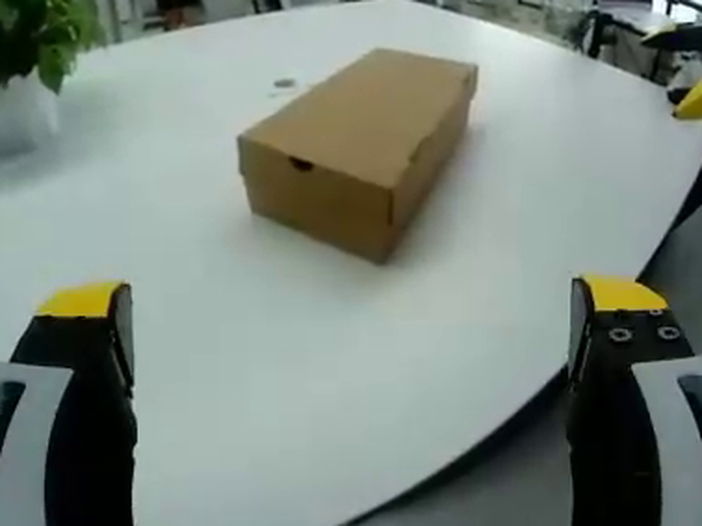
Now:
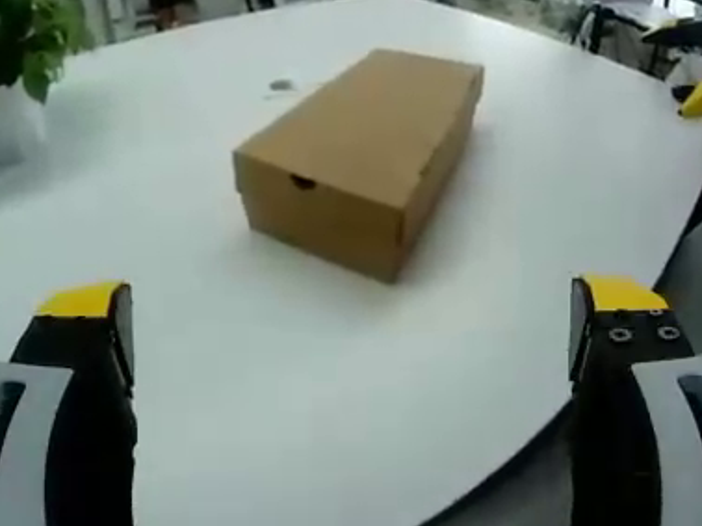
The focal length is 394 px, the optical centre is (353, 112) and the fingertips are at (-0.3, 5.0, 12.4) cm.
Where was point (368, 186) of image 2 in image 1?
[361, 169]
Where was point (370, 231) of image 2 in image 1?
[363, 213]
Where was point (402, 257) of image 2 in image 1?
[393, 239]
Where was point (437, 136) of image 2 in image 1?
[429, 126]
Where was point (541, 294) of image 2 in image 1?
[528, 277]
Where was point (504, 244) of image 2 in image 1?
[494, 232]
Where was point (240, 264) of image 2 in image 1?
[242, 247]
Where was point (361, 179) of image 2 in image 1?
[355, 163]
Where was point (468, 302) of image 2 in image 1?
[457, 284]
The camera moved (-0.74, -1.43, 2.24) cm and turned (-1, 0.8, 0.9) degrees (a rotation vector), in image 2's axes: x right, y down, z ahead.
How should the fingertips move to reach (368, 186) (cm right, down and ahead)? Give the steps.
Match in image 1: (361, 169)
Lens distortion: small
Without the rotation = (361, 169) rotated by (1, -0.8, -0.9) degrees = (356, 162)
Shift in y = 162 - 186 = -24 px
Pixels from centre = 162 - 112 = 50 px
Depth = (focal length × move down - pixels from centre × move ahead) / shift = (394 × (-1.43) - 50 × 2.24) / (-24) = (-563.42 - 112) / (-24) = -675.42 / (-24) = 28.1 cm
Right of the camera = (x - centre x) × depth / focal length = (368 - 353) × 28.1 / 394 = 1.1 cm
Down from the camera = (y - centre y) × depth / focal length = (186 - 112) × 28.1 / 394 = 5.3 cm
Offset = (right, down, depth) - fingertips = (1.1, 5.3, 28.1) - (-0.3, 5.0, 12.4) = (1.4, 0.3, 15.7) cm
Between the fingers? no
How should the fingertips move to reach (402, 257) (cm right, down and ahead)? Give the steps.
Match in image 1: (393, 239)
Lens distortion: too large to triangulate
Depth by eye ≈ 29.9 cm
Right of the camera ≈ 3.9 cm
Down from the camera ≈ 11.7 cm
Offset = (right, down, depth) - fingertips = (3.9, 11.7, 29.9) - (-0.3, 5.0, 12.4) = (4.2, 6.7, 17.5) cm
Between the fingers? no
